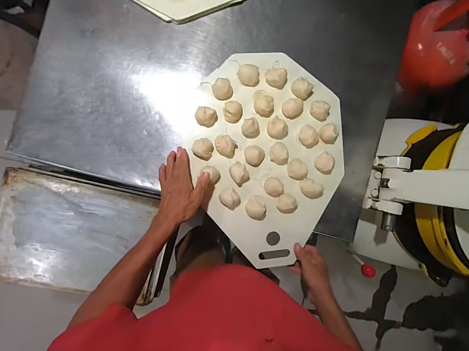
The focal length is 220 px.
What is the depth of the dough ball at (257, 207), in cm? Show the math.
Opposite edges: (255, 195), (256, 220)
Physical size ~ 5.8 cm
Apparent size = sqrt((256 - 255)**2 + (220 - 195)**2) = 25 px
Depth = focal length * physical size / apparent size = 220 * 5.8 / 25 = 51.0 cm
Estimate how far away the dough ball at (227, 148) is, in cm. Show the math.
Opposite edges: (226, 134), (226, 157)
Physical size ~ 5.3 cm
Apparent size = 157 - 134 = 23 px
Depth = focal length * physical size / apparent size = 220 * 5.3 / 23 = 50.7 cm
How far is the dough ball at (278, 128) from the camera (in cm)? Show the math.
Opposite edges: (276, 116), (276, 139)
Physical size ~ 5.5 cm
Apparent size = 139 - 116 = 23 px
Depth = focal length * physical size / apparent size = 220 * 5.5 / 23 = 52.6 cm
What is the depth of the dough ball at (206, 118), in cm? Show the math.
Opposite edges: (194, 116), (217, 117)
Physical size ~ 5.3 cm
Apparent size = sqrt((217 - 194)**2 + (117 - 116)**2) = 23 px
Depth = focal length * physical size / apparent size = 220 * 5.3 / 23 = 50.7 cm
